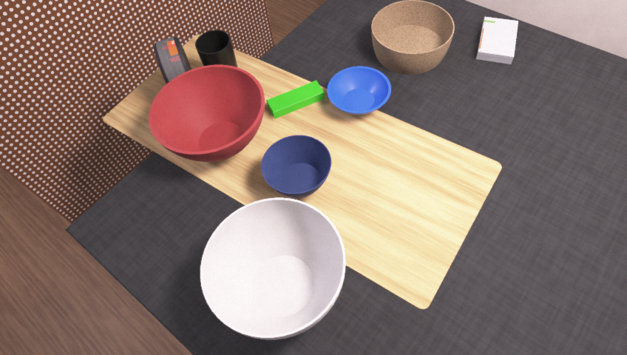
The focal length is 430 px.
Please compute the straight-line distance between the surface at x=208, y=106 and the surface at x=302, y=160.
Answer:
about 16.0 cm
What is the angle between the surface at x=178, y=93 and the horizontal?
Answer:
about 69 deg
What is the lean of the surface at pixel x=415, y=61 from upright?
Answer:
about 5 deg
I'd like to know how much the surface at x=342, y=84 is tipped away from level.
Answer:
about 47 deg
